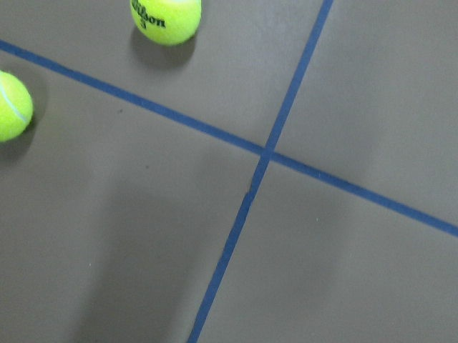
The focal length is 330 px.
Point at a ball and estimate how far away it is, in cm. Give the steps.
Pixel: (169, 21)
Endpoints: (135, 22), (199, 22)
Size in pixels = 199 - 135 = 64 px
True size ≈ 6.0 cm
Depth = focal length × true size / size in pixels = 330 × 6.0 / 64 = 30.9 cm
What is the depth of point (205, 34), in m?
0.353
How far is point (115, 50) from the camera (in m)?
0.353
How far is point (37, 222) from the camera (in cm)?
33.7
